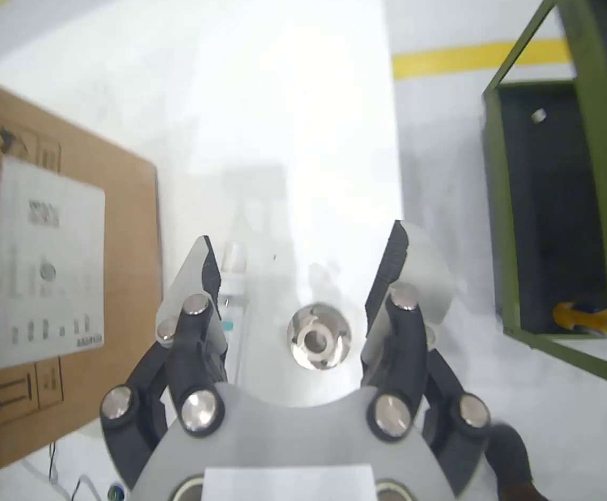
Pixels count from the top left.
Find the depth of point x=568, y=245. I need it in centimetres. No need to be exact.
60 centimetres
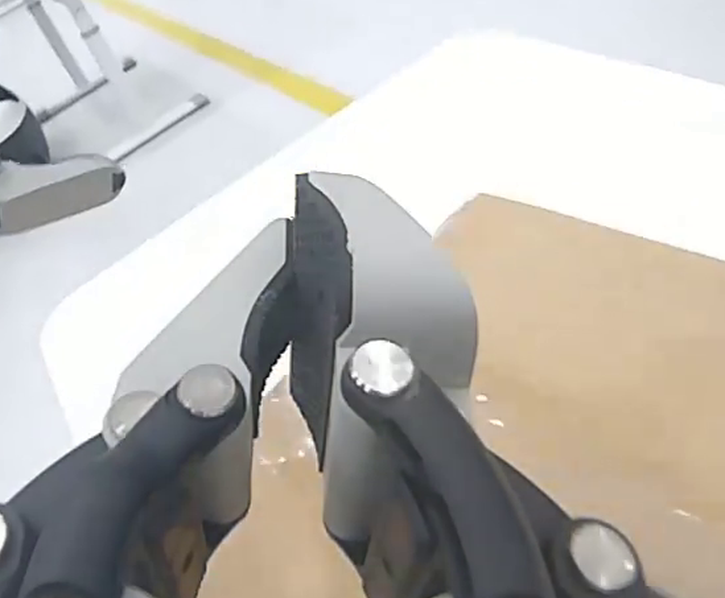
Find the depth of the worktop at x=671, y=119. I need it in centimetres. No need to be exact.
52 centimetres
